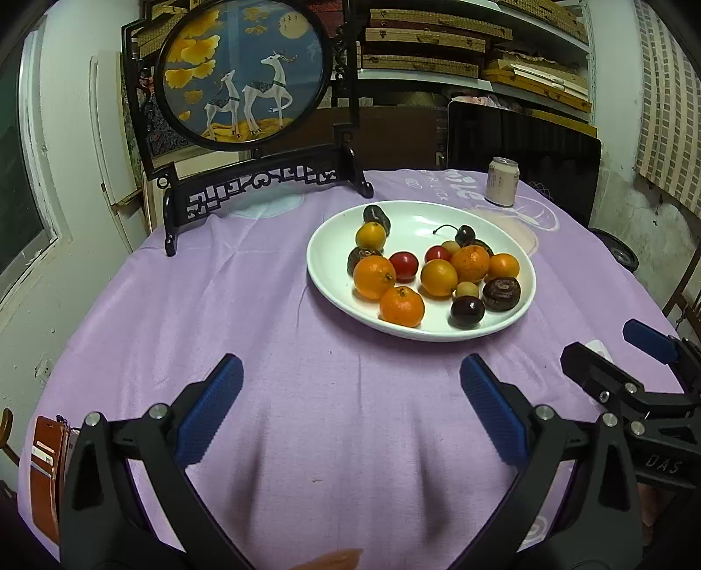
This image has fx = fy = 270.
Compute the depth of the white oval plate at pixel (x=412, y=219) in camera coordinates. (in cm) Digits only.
38.2
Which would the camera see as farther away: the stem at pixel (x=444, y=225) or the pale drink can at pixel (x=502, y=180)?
pale drink can
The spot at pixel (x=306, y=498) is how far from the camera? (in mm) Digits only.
128
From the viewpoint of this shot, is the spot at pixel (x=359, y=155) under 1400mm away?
Yes.
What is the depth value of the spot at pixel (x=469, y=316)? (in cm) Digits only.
21.5
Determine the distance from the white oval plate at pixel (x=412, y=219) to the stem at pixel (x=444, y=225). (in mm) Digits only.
49
